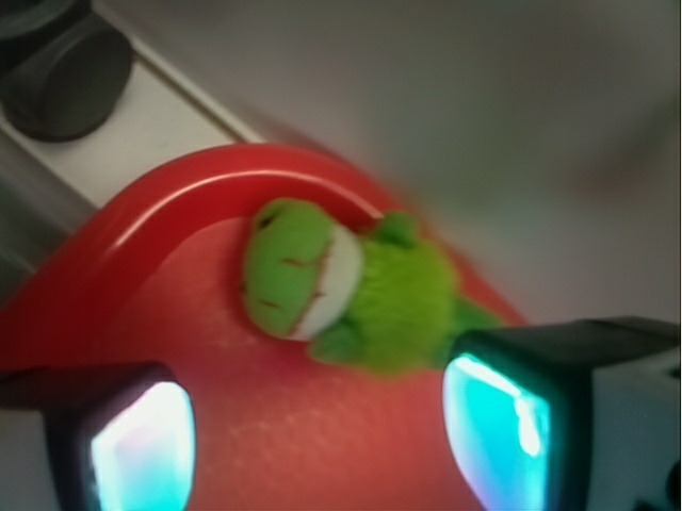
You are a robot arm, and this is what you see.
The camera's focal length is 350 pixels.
Operator: For the log: distance between the surface at (210, 457) and the surface at (114, 159) in centimeters?
Robot: 9.1 centimetres
Operator: Locate the green animal with one point. If something is missing from the image, reply "unknown".
Robot: (352, 293)
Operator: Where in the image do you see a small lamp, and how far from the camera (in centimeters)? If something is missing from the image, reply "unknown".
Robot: unknown
